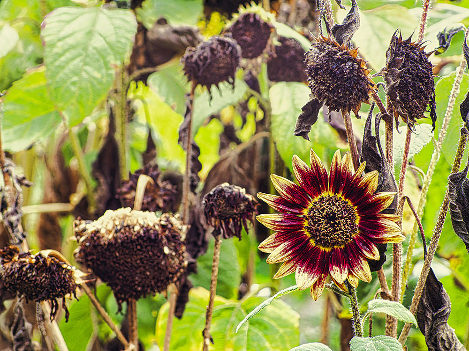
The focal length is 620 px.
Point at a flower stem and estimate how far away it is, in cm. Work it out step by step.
Pixel: (432, 169)
Edges: (402, 295), (462, 61)
Span in pixels = sqrt((462 - 402)^2 + (295 - 61)^2) = 242 px
Physical span ≈ 21.0 cm
Distance from the camera = focal length * physical span / span in pixels = 620 * 21.0 / 242 = 53.8 cm
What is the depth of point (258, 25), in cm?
71.5
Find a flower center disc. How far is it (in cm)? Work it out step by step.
Pixel: (331, 222)
Edges: (324, 195), (338, 246)
Span in pixels = sqrt((338 - 324)^2 + (246 - 195)^2) = 53 px
Physical span ≈ 4.2 cm
Distance from the camera = focal length * physical span / span in pixels = 620 * 4.2 / 53 = 49.1 cm
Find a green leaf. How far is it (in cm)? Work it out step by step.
Pixel: (84, 55)
Edges: (64, 116), (100, 8)
Span in pixels = sqrt((100 - 64)^2 + (116 - 8)^2) = 114 px
Physical span ≈ 12.4 cm
Distance from the camera = focal length * physical span / span in pixels = 620 * 12.4 / 114 = 67.4 cm
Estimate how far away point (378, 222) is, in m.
0.48
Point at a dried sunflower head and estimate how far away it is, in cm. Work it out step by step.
Pixel: (132, 251)
Edges: (78, 242), (187, 259)
Span in pixels = sqrt((187 - 78)^2 + (259 - 242)^2) = 110 px
Physical span ≈ 10.5 cm
Distance from the camera = focal length * physical span / span in pixels = 620 * 10.5 / 110 = 59.2 cm
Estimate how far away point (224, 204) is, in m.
0.58
